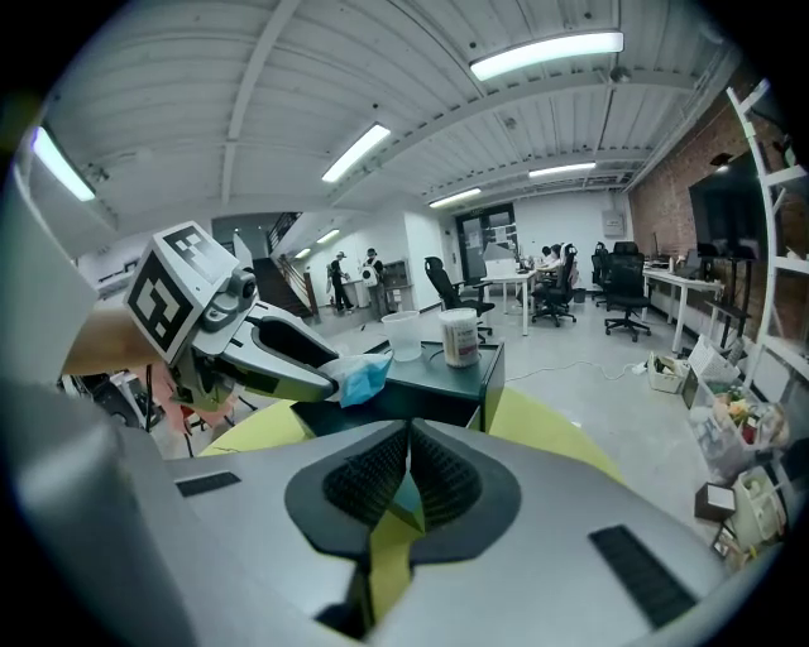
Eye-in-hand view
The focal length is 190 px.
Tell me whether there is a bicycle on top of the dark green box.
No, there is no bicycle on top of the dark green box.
Quick one: is the packet at (360, 377) under 10 cm wide? (yes/no)
yes
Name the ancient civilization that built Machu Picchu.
The Inca
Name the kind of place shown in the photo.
An open-plan office or workshop
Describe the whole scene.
A gripper with a black-and-white marker cube holds something blue and white beside a dark green box, with a clear cup and a white tub on top. Another gripper's jaws fill the foreground. Behind them is a bright room with desks, black office chairs, several people and containers of assorted items on the floor.
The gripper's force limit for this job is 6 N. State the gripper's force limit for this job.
The gripper's force limit is 6 N.
